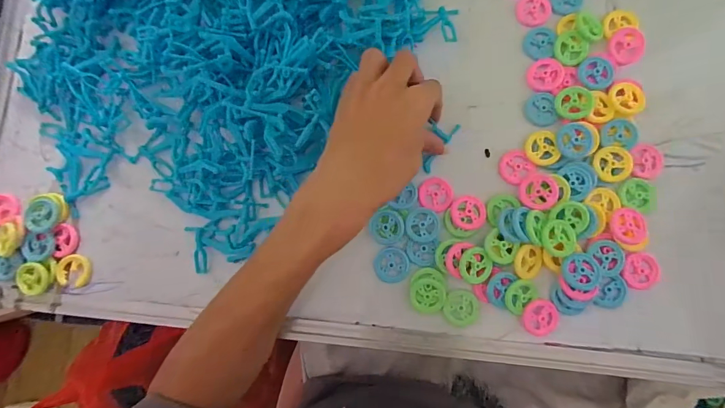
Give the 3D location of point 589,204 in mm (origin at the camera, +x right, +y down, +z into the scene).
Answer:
(192, 0, 303)

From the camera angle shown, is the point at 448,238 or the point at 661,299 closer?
the point at 448,238

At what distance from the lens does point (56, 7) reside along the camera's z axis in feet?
1.164

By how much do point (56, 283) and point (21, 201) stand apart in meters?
0.084

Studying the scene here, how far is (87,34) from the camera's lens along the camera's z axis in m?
0.345

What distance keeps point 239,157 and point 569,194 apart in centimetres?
27.7

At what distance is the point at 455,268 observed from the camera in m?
0.298

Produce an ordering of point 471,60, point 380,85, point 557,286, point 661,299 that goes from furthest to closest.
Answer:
point 661,299 → point 471,60 → point 557,286 → point 380,85

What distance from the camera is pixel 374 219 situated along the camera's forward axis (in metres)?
0.318

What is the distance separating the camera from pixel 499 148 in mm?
318

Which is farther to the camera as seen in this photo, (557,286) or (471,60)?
(471,60)

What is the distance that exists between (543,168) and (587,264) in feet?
0.279

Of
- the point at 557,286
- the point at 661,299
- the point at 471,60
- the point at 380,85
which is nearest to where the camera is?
the point at 380,85

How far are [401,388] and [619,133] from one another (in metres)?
0.345

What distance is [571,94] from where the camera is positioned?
30.5 cm

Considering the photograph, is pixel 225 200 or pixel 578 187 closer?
pixel 578 187

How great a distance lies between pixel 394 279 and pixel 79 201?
296 millimetres

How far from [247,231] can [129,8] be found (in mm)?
240

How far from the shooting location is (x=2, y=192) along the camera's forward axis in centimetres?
35.9

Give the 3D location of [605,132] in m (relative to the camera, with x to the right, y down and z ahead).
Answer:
(0.207, -0.061, 0.304)

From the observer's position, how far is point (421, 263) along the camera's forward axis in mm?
315

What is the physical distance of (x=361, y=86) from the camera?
0.849 feet

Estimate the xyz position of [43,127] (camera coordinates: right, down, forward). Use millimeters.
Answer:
(-299, -72, 360)
